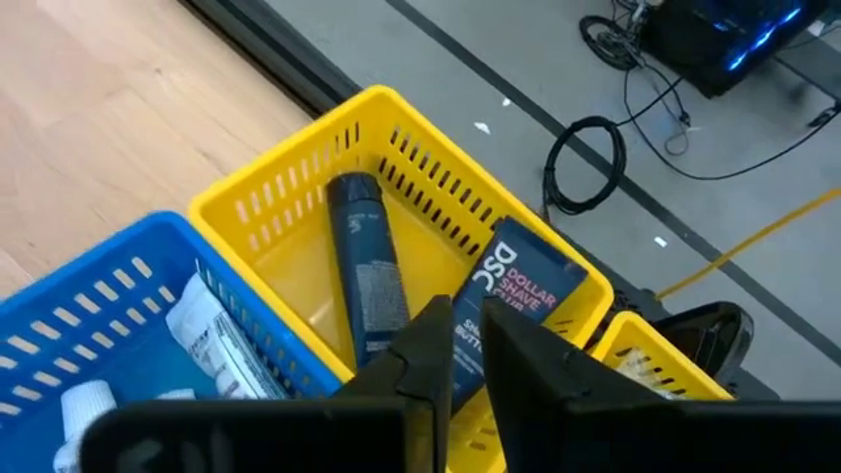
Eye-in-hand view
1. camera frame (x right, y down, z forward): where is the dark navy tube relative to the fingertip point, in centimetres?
(-3.4, 0.0, 8.5)
